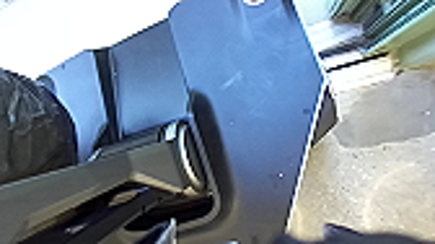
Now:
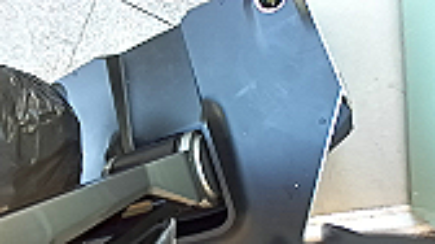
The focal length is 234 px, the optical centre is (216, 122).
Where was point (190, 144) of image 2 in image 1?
[175, 133]
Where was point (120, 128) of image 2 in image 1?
[108, 120]
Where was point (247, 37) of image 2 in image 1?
[233, 29]
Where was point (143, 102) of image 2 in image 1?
[131, 95]
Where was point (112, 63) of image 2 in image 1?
[101, 55]
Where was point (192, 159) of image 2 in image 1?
[177, 148]
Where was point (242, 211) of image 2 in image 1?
[228, 200]
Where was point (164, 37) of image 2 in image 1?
[154, 29]
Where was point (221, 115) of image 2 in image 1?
[207, 107]
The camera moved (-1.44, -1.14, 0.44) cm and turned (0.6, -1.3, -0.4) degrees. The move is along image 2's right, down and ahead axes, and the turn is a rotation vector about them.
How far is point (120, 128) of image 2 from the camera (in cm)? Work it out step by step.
In image 1: (108, 120)
Lens distortion: small
Without the rotation = (108, 120) rotated by (-0.6, 1.3, 0.4) degrees = (114, 122)
Parallax in x = 114 - 120 = -6 px, too small to triangulate
Depth by eye ≈ 52.2 cm
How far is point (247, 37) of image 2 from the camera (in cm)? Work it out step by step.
In image 1: (233, 29)
Lens distortion: small
Without the rotation = (233, 29) rotated by (-0.6, 1.3, 0.4) degrees = (239, 32)
Parallax in x = 239 - 247 = -8 px, too small to triangulate
Depth by eye ≈ 42.7 cm
